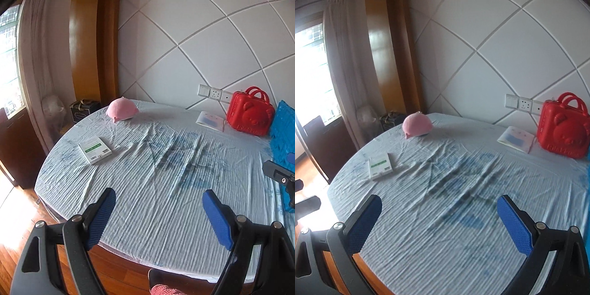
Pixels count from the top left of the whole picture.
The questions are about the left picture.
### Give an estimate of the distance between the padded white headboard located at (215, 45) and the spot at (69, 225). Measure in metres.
1.024

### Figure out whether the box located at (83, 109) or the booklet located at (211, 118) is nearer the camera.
booklet

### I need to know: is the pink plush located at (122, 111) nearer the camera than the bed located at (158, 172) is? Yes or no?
No

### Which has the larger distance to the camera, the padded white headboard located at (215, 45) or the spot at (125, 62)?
spot at (125, 62)

